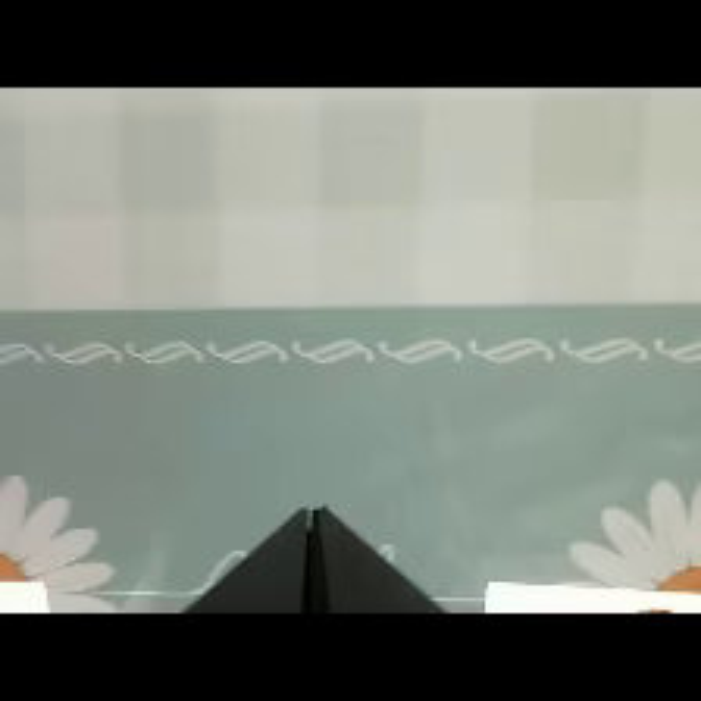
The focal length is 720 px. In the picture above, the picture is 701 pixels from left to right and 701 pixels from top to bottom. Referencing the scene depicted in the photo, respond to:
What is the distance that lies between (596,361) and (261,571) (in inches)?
8.00

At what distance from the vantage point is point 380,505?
32.2 centimetres

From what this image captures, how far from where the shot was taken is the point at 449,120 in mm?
284

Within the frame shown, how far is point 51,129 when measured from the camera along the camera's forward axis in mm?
304

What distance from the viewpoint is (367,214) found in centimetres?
29.7

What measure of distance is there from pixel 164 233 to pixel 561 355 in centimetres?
17.6

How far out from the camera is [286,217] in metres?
0.30

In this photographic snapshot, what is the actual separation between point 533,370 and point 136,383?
0.571ft

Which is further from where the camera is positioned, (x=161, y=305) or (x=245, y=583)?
(x=161, y=305)

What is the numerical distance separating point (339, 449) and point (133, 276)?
11.9 centimetres

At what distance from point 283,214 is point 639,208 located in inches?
5.57

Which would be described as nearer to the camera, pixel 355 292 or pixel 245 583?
pixel 245 583

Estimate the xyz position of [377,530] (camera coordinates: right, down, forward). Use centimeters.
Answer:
(3.3, 6.4, 32.5)

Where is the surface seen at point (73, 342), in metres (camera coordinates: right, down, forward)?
(-0.104, -0.022, 0.323)

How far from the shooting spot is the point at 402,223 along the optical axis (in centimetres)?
29.6

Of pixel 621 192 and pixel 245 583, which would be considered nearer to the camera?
pixel 245 583

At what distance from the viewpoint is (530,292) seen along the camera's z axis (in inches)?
11.62

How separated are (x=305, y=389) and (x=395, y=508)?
2.66 inches

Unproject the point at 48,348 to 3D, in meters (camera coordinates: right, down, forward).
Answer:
(-0.116, -0.019, 0.325)

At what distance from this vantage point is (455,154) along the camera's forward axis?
287 millimetres

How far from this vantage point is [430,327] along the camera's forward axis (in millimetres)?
304
